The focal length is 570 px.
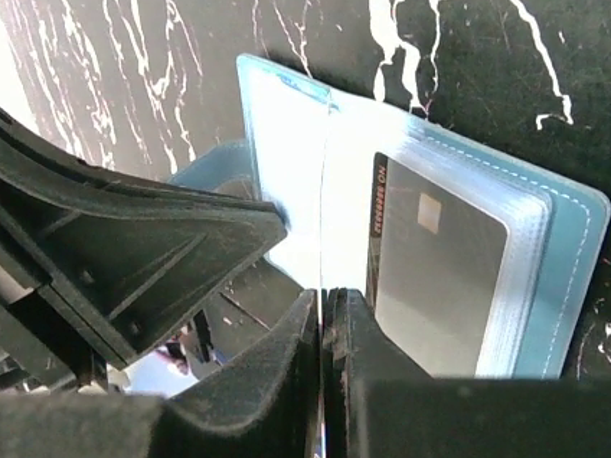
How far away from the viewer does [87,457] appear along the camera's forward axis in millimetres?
32

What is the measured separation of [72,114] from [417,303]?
0.419 meters

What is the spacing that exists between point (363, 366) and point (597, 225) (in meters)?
0.076

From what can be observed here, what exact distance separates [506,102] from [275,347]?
0.296 feet

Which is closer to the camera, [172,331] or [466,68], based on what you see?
[466,68]

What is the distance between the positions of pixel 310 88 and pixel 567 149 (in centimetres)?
9.9

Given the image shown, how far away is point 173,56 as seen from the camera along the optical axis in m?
0.299

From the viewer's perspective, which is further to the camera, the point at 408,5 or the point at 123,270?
the point at 123,270

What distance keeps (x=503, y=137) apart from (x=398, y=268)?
60 millimetres

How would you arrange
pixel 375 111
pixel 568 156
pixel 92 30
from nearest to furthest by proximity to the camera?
pixel 568 156
pixel 375 111
pixel 92 30

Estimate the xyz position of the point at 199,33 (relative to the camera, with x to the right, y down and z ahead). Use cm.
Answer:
(-4.8, -9.0, 26.7)

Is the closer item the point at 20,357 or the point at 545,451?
the point at 545,451

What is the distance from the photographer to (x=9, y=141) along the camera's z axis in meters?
0.202

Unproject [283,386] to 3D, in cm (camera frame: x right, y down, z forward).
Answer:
(-0.3, 2.3, 8.1)

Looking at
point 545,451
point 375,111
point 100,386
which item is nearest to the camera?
point 545,451

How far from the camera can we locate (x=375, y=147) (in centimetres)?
17.9

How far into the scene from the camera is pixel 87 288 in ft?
0.687

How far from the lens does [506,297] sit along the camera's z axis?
0.504ft

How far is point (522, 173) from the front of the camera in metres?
0.140

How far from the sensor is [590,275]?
5.36 inches

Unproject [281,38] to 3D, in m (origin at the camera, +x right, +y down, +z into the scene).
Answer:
(-0.009, -0.072, 0.215)

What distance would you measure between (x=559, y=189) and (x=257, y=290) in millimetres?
213

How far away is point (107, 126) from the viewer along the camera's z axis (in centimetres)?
43.8
